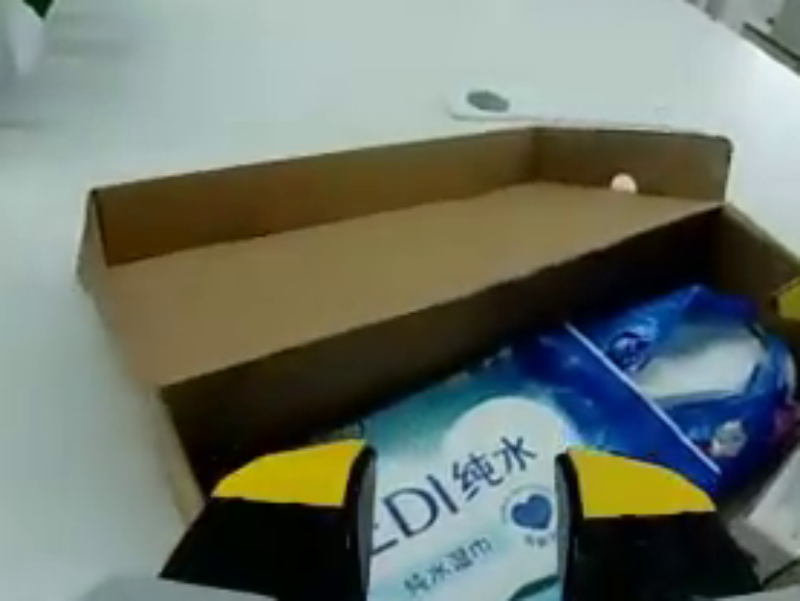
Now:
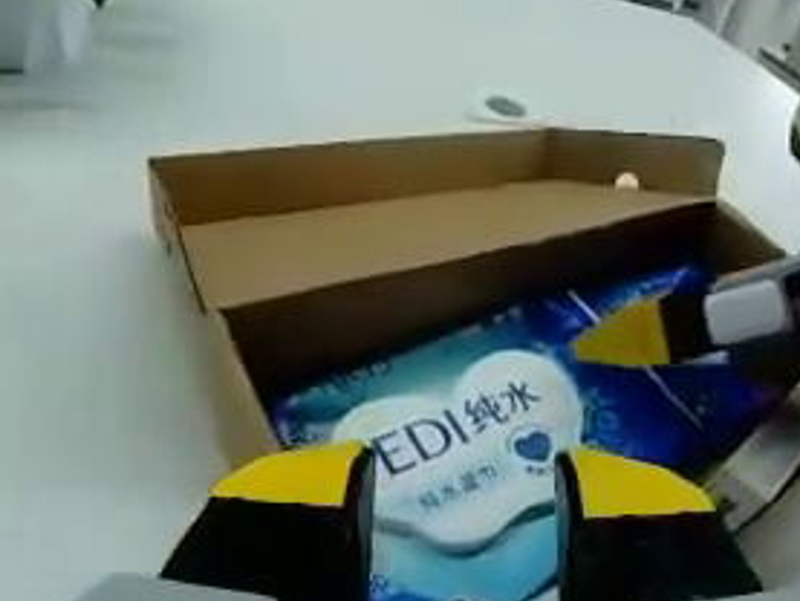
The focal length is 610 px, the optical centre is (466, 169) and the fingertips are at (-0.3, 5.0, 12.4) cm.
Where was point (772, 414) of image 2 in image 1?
[796, 453]
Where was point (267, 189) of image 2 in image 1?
[222, 214]
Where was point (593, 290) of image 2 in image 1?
[594, 320]
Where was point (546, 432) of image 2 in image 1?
[546, 494]
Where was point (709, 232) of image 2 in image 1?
[716, 243]
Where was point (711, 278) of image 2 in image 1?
[728, 295]
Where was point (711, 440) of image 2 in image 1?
[727, 485]
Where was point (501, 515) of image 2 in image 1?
[497, 594]
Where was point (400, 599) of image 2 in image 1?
out of view
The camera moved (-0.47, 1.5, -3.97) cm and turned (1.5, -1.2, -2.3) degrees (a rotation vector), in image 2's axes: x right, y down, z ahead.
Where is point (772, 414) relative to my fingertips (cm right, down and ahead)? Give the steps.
Match in image 1: (796, 453)
Lens distortion: too large to triangulate
Estimated depth: about 24.0 cm
Right of the camera: about 14.1 cm
Down from the camera: about 11.3 cm
From the fingertips = (right, down, depth) - fingertips = (14.1, 11.3, 24.0) - (-0.3, 5.0, 12.4) = (14.4, 6.3, 11.6) cm
If I closed now, would that point be between the fingertips? no
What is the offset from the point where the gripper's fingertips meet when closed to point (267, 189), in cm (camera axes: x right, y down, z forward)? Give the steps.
Match in image 1: (222, 214)
Lens distortion: too large to triangulate
Estimated depth: about 34.3 cm
Right of the camera: about -11.7 cm
Down from the camera: about 1.2 cm
From the fingertips = (right, down, depth) - fingertips = (-11.7, 1.2, 34.3) - (-0.3, 5.0, 12.4) = (-11.4, -3.8, 21.9) cm
If I closed now, would that point be between the fingertips? no
